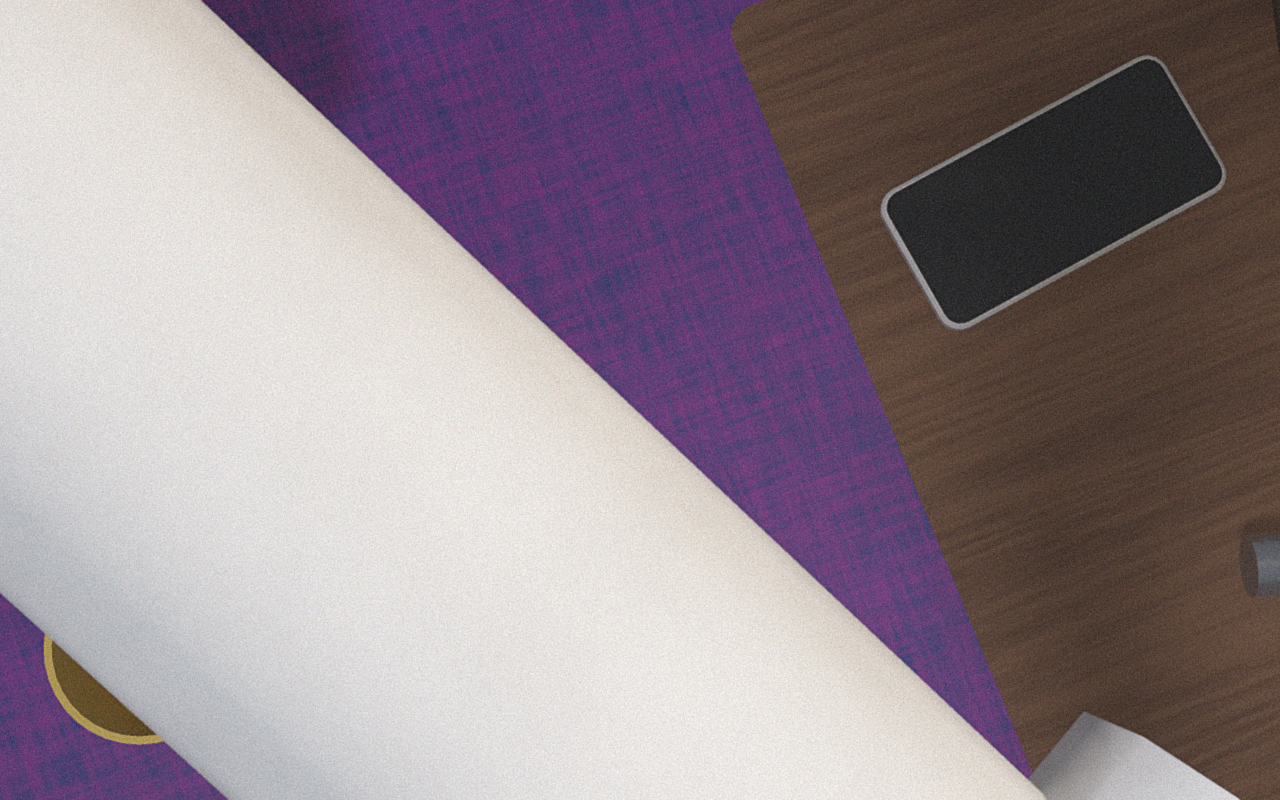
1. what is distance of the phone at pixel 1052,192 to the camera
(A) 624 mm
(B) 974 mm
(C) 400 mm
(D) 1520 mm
B
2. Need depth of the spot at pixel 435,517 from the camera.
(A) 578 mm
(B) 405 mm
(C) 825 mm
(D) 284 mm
D
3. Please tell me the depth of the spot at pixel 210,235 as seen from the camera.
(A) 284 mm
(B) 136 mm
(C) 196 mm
A
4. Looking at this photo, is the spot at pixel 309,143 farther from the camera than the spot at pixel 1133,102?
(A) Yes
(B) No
B
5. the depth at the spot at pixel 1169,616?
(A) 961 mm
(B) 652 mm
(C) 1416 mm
A
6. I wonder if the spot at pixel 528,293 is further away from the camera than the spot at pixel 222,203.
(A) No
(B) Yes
B
